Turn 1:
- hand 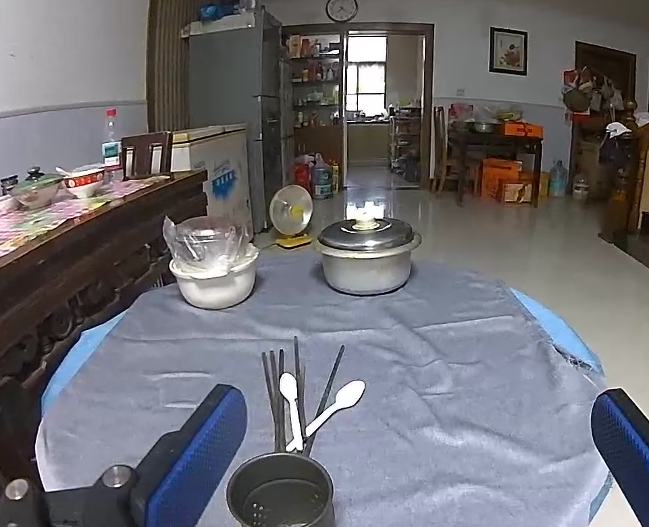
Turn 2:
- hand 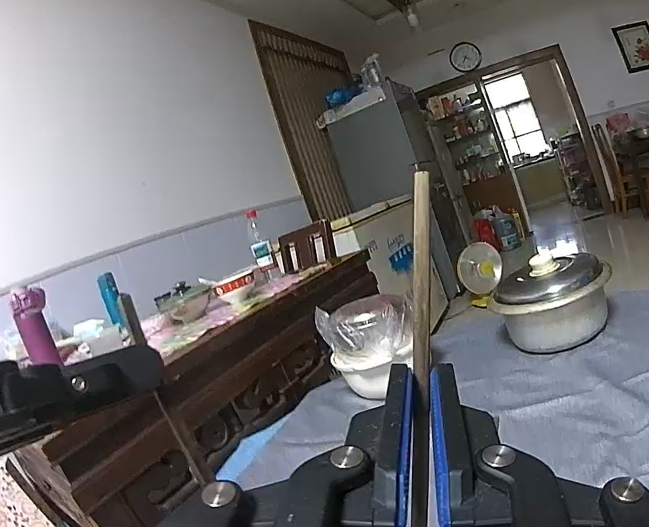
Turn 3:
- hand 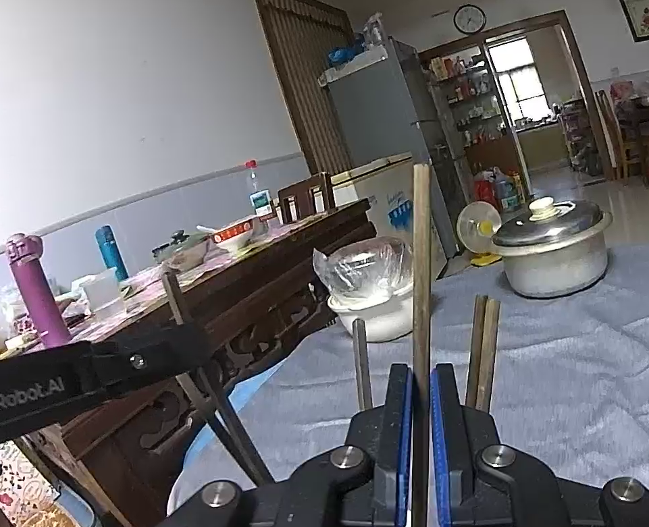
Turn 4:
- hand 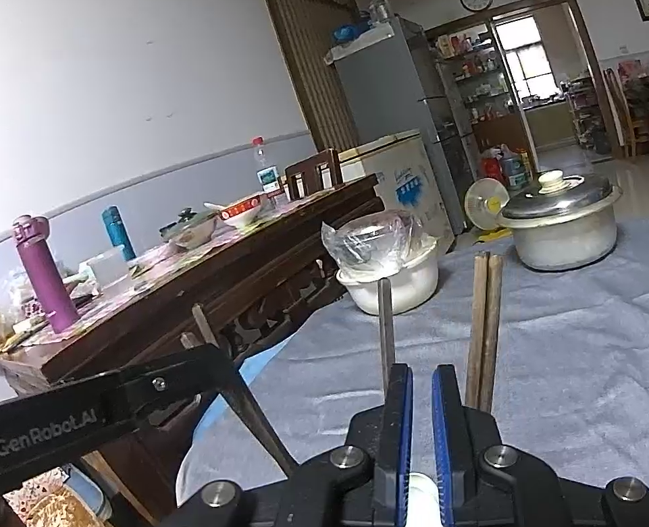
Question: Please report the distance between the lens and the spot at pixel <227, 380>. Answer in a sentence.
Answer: The camera is 17.0 centimetres from the spot at pixel <227, 380>.

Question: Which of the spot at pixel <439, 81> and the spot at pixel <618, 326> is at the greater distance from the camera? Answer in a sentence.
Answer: The spot at pixel <439, 81> is the more distant one.

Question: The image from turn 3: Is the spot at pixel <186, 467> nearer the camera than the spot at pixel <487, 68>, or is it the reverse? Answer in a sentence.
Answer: The spot at pixel <186, 467> is closer to the camera.

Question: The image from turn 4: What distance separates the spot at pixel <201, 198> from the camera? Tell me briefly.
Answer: Somewhere near 194.0 centimetres.

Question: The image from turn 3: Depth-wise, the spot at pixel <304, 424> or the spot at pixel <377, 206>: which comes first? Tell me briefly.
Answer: Should be the spot at pixel <304, 424>.

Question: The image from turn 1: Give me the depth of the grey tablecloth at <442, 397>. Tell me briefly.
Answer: Roughly 49.5 centimetres.

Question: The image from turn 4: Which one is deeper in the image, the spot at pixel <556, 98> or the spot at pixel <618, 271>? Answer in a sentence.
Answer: I think the spot at pixel <556, 98>.

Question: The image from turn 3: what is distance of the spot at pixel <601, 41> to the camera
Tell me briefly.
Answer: Looks like 326.1 centimetres.

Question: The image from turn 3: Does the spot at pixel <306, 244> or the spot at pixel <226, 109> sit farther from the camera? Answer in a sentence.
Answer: That would be the spot at pixel <226, 109>.

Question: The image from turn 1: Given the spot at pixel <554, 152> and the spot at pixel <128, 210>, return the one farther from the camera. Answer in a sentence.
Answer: The spot at pixel <554, 152> lies farther out.

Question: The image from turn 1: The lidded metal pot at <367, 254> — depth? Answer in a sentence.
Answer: The depth is 75.6 centimetres.

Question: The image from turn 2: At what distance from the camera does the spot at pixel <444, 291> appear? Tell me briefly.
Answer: 289.1 centimetres or so.

